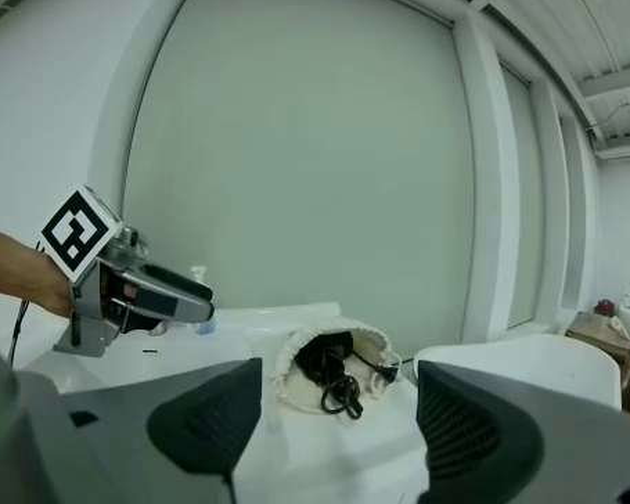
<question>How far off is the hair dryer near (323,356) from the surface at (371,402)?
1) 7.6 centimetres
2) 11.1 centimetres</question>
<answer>2</answer>
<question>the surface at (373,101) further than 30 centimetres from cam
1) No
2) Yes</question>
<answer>2</answer>
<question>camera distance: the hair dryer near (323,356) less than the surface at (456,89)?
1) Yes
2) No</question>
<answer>1</answer>
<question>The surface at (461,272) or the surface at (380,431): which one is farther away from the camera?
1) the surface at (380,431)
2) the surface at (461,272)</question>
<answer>2</answer>
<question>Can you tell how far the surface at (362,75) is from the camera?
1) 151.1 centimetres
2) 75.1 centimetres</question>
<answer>2</answer>
